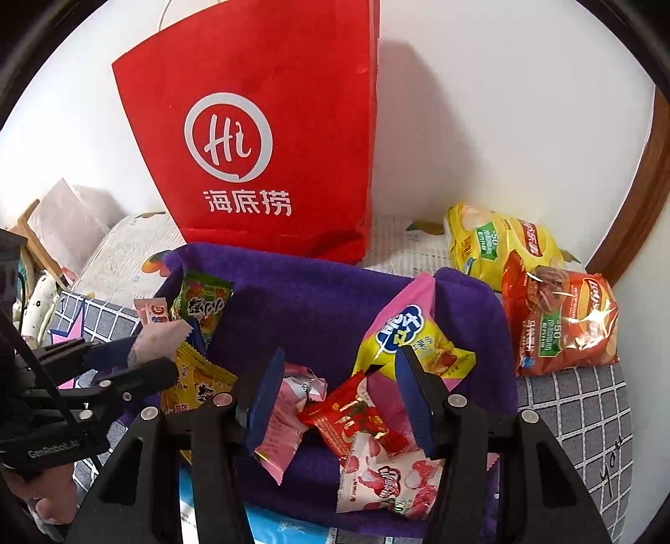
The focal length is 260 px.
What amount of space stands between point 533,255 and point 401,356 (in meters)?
0.244

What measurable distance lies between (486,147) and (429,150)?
76mm

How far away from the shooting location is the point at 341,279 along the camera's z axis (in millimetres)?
238

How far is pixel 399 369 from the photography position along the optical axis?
0.106m

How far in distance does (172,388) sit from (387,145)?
32.4cm

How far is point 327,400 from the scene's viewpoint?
157 mm

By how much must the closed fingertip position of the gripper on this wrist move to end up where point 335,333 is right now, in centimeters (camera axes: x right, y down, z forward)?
(-0.6, 0.7, 9.9)

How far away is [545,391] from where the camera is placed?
7.05 inches

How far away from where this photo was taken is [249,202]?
0.718 ft

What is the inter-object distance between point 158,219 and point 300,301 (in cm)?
33.6

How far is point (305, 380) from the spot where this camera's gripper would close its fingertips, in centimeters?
4.3

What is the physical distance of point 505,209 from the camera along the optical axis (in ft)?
1.005

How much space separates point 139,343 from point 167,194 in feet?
0.599

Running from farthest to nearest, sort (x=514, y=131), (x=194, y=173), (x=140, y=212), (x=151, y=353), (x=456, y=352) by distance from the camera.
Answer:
(x=140, y=212)
(x=514, y=131)
(x=194, y=173)
(x=456, y=352)
(x=151, y=353)

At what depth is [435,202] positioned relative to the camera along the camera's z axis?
1.057ft

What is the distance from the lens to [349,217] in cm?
22.0

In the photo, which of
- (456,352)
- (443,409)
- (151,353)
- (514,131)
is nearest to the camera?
(443,409)

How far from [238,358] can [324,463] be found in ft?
0.384

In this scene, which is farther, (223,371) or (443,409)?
(223,371)

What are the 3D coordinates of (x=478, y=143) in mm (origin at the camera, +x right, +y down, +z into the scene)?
(168, -173, 248)

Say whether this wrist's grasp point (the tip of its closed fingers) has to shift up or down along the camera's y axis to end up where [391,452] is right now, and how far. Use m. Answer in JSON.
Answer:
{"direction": "down", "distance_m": 0.073}

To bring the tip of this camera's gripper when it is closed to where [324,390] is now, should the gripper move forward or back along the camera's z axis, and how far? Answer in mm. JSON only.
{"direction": "forward", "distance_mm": 26}

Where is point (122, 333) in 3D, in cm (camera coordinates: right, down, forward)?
(-26.3, 5.8, 22.4)

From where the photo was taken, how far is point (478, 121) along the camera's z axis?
0.740ft

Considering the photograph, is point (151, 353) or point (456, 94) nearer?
point (151, 353)

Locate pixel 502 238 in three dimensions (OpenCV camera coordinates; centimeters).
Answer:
(17.7, -5.1, 23.8)

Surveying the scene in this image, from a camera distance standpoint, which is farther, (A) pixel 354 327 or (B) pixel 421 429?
(A) pixel 354 327
